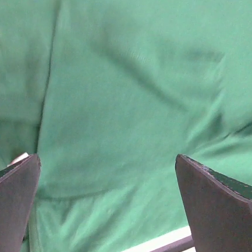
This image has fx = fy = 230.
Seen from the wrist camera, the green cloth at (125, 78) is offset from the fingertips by 1.9 centimetres right.
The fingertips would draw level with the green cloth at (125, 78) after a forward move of 10.5 centimetres.
